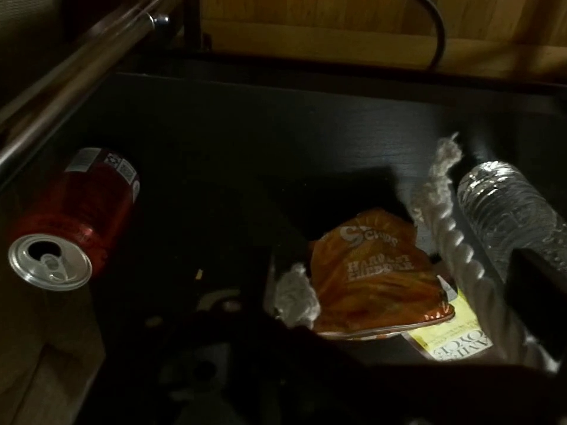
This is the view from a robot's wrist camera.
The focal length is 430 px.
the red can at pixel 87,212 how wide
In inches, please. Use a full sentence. Edge to edge, the red can at pixel 87,212 spans 2.5 inches.
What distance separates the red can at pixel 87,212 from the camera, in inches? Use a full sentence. The red can at pixel 87,212 has a depth from the camera of 12.3 inches.
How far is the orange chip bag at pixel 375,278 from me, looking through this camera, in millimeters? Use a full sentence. From the lens, the orange chip bag at pixel 375,278 is about 378 millimeters away.
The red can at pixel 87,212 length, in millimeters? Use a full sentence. Taking its longest dimension, the red can at pixel 87,212 measures about 124 millimeters.
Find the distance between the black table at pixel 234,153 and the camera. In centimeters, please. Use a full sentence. Along the camera's viewing axis, the black table at pixel 234,153 is 39.7 centimeters out.
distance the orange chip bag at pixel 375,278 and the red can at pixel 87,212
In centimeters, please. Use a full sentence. The straight-line distance between the orange chip bag at pixel 375,278 and the red can at pixel 87,212 is 23.5 centimeters.
